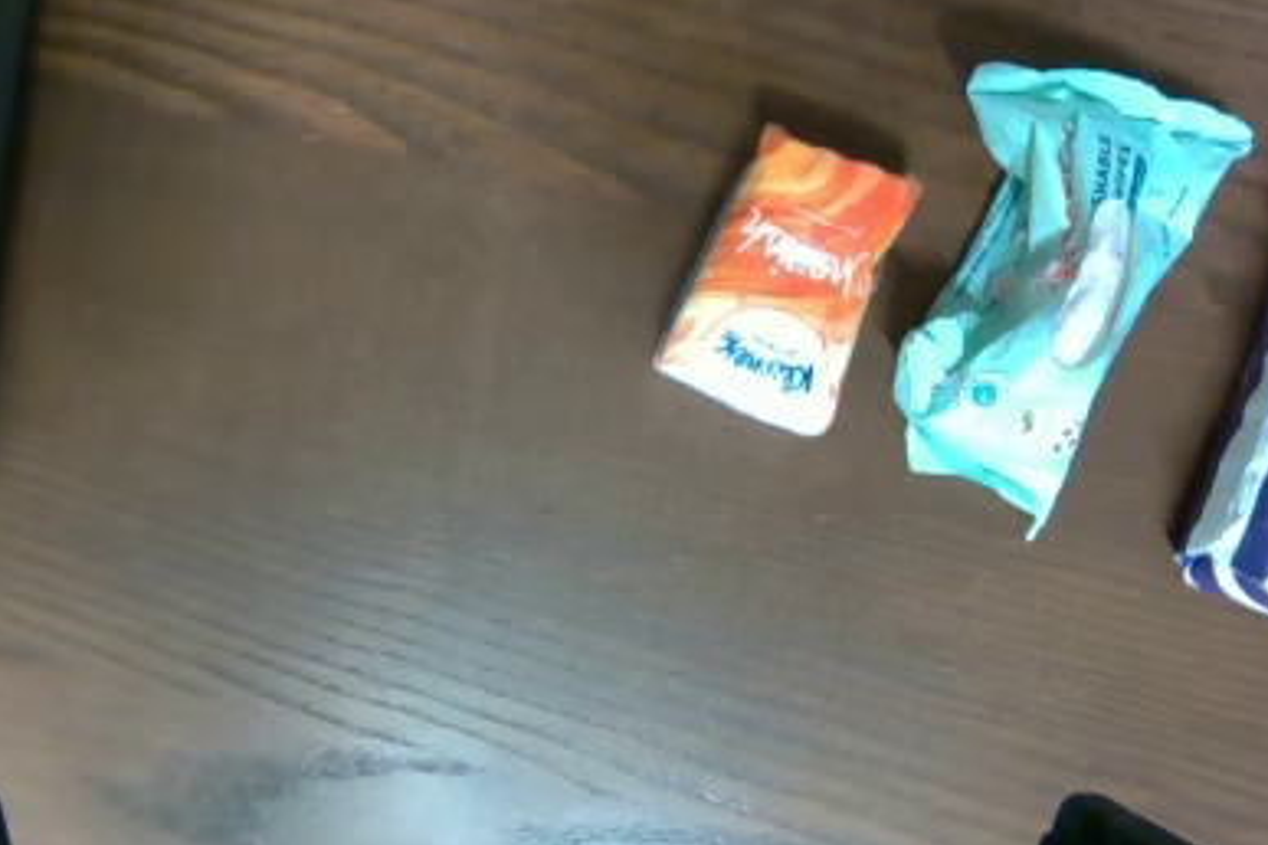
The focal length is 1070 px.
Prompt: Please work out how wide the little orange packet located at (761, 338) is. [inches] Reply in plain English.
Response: The width of the little orange packet located at (761, 338) is 1.8 inches.

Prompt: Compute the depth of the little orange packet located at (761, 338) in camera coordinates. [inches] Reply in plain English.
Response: In this image, the depth of the little orange packet located at (761, 338) is roughly 11.3 inches.

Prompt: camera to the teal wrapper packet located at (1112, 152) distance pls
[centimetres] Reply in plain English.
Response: The z-distance from the camera to the teal wrapper packet located at (1112, 152) is 27.1 centimetres.

